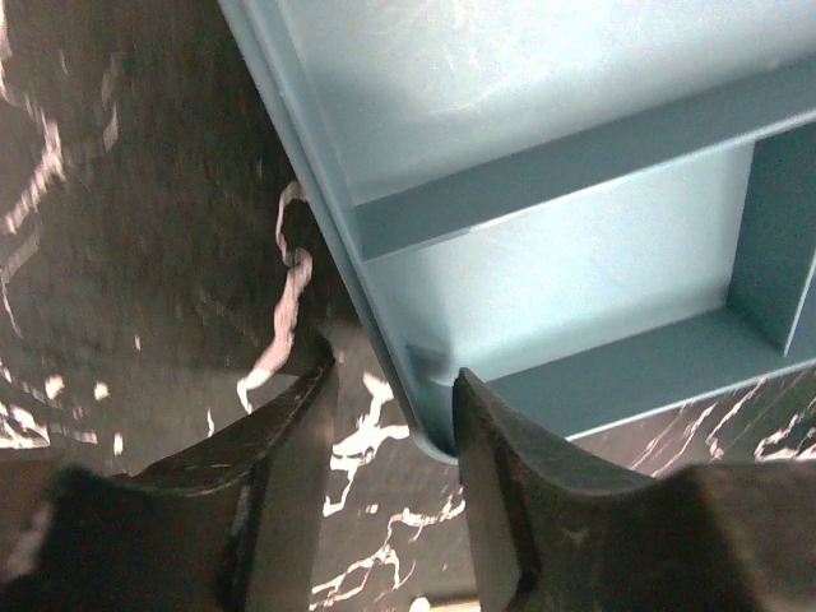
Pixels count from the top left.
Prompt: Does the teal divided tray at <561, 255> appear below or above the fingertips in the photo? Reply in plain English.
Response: In the photo, the teal divided tray at <561, 255> is above the fingertips.

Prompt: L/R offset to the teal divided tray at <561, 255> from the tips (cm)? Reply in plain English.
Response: Best guess: 4.7 centimeters to the right.

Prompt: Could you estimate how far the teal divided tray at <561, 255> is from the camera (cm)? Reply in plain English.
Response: I'd estimate 14.1 centimeters.

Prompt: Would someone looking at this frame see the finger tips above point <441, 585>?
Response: Yes.

